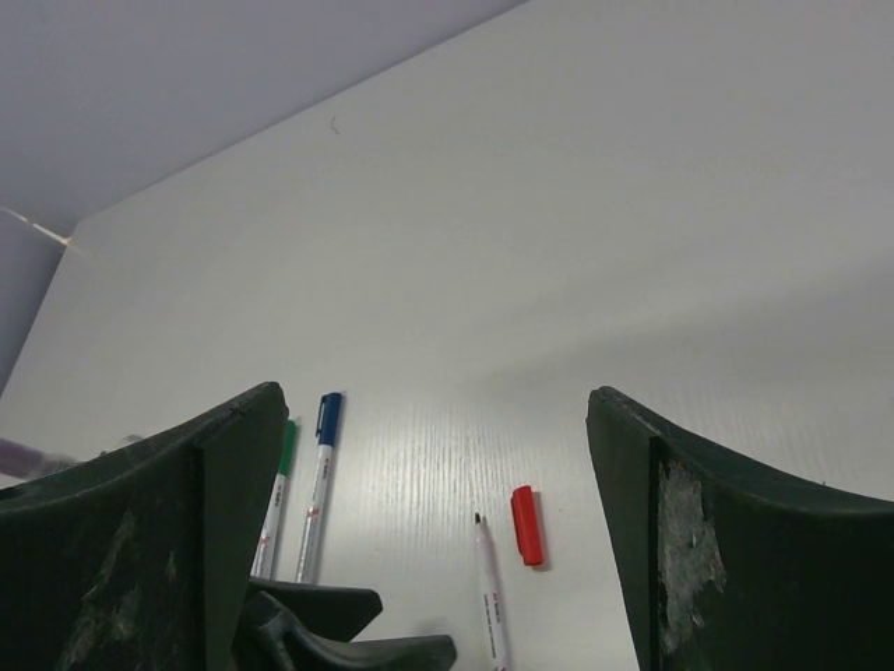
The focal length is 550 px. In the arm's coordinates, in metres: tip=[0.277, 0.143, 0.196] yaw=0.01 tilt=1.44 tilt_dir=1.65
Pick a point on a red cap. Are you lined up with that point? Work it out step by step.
Red cap: at (523, 496)
Where the gripper would land if lowered straight down: (617, 522)
Gap right in the image ≈ -0.048 m
Gap up in the image ≈ 0.016 m
Image right, in the arm's axes = (cos(yaw), sin(yaw)) = (cos(0.01), sin(0.01)) = (1.000, 0.010)
Image up, in the arm's axes = (-sin(yaw), cos(yaw)) = (-0.010, 1.000)
Move = gap right × image right + gap up × image up = -0.048 × (1.000, 0.010) + 0.016 × (-0.010, 1.000) = (-0.048, 0.016) m
New position = tip + move = (0.277, 0.143) + (-0.048, 0.016) = (0.229, 0.159) m
Length of the move = √((-0.048)² + 0.016²) = 0.051 m
Lined up (within 0.02 m)? 0.051 ≥ 0.02, so no
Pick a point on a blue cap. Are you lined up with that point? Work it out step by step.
Blue cap: at (330, 404)
Where the gripper would land if lowered straight down: (617, 522)
Gap right in the image ≈ -0.194 m
Gap up in the image ≈ 0.100 m
Image right, in the arm's axes = (cos(yaw), sin(yaw)) = (cos(0.01), sin(0.01)) = (1.000, 0.010)
Image up, in the arm's axes = (-sin(yaw), cos(yaw)) = (-0.010, 1.000)
Move = gap right × image right + gap up × image up = -0.194 × (1.000, 0.010) + 0.100 × (-0.010, 1.000) = (-0.195, 0.098) m
New position = tip + move = (0.277, 0.143) + (-0.195, 0.098) = (0.082, 0.241) m
Length of the move = √((-0.195)² + 0.098²) = 0.218 m
Lined up (within 0.02 m)? 0.218 ≥ 0.02, so no
